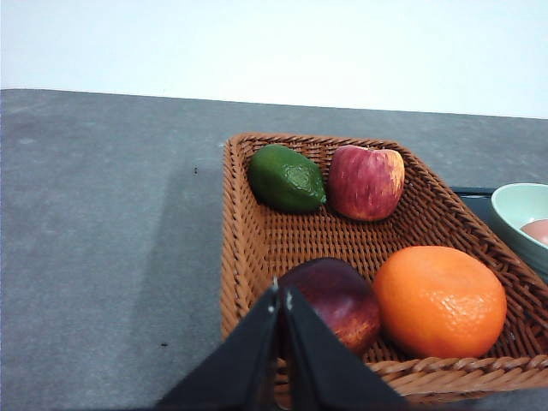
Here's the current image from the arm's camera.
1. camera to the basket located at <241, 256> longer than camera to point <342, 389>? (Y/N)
Y
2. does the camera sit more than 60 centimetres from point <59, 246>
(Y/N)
N
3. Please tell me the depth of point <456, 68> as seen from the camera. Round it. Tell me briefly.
It's about 73 centimetres away.
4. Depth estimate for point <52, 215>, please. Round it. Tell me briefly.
Close to 36 centimetres.
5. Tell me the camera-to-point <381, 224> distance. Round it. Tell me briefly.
It's about 38 centimetres away.
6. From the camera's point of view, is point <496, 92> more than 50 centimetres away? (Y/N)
Y
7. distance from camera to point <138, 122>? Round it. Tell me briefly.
57 centimetres, roughly.
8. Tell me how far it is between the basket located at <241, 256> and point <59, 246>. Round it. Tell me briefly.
roughly 18 centimetres
